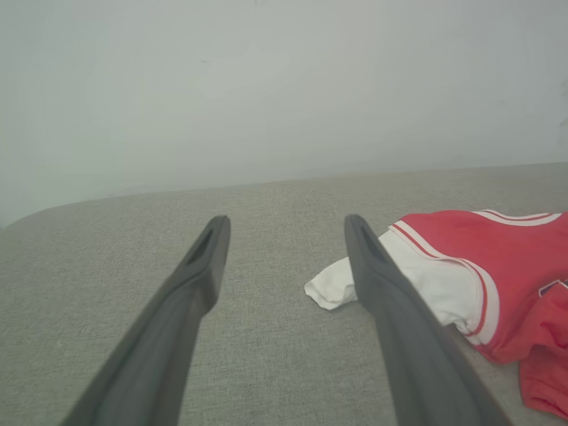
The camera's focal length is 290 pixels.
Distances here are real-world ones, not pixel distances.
The segment joining pixel (373,116) and pixel (299,379) has a length of 22 inches.
From the viewpoint of this photo, pixel (55,351) is 9 inches away.
Between pixel (12,405) and pixel (301,188), the distance is 14 inches.
Seen from the camera, pixel (197,381) lies at a depth of 8 inches.
The Euclidean distance from pixel (55,351) to pixel (197,381) measures 5 inches.
In this photo, of pixel (373,116) and pixel (310,248), the one closer to the camera is pixel (310,248).
